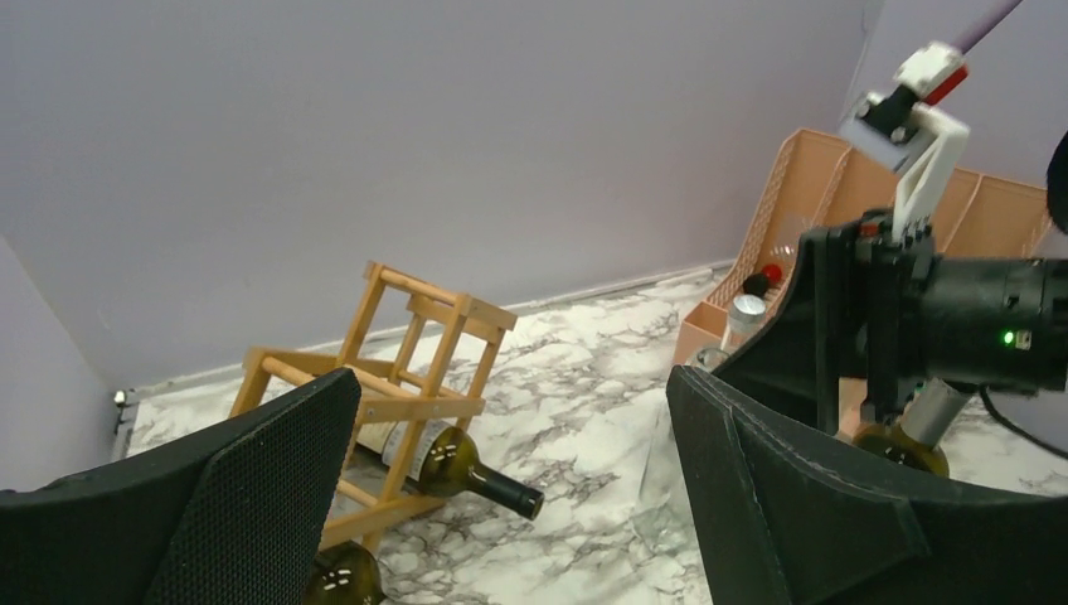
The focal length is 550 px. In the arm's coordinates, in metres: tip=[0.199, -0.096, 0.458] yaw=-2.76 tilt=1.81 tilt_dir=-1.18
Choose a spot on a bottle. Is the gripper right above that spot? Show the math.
Bottle: pixel (446, 473)
Spot straight below the gripper: below the image
Offset right in the image: about -0.069 m
Offset up in the image: about 0.230 m
Image right, in the arm's axes = (cos(yaw), sin(yaw)) = (cos(-2.76), sin(-2.76)) = (-0.928, -0.372)
Image up, in the arm's axes = (-sin(yaw), cos(yaw)) = (0.372, -0.928)
Move = offset right * image right + offset up * image up = -0.069 * (-0.928, -0.372) + 0.230 * (0.372, -0.928) = (0.150, -0.188) m
New position = tip + move = (0.199, -0.096) + (0.150, -0.188) = (0.349, -0.284) m
Distance to move = sqrt(0.150^2 + (-0.188)^2) = 0.241 m
Lined up (within 0.02 m)? 0.241 >= 0.02, so no
